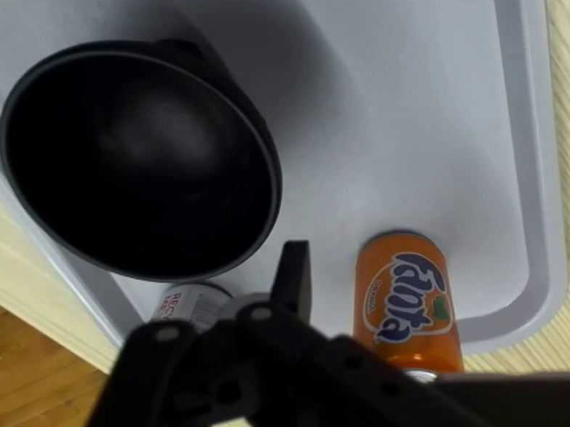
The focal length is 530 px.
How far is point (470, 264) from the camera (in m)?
0.337
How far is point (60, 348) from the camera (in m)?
1.489
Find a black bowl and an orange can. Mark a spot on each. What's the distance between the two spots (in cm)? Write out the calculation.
Black bowl: pixel (143, 166), depth ≈ 28.2 cm
Orange can: pixel (405, 315), depth ≈ 26.5 cm
Gap in the image plane ≈ 15.7 cm
Depth gap = 28.2 - 26.5 = 1.7 cm
Straight-line distance = √(gap in the image plane² + depth gap²) = √(15.7² + 1.7²) = 15.8 cm
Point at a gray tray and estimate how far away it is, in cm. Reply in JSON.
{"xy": [375, 38], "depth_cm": 26.0}
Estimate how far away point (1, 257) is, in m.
0.348
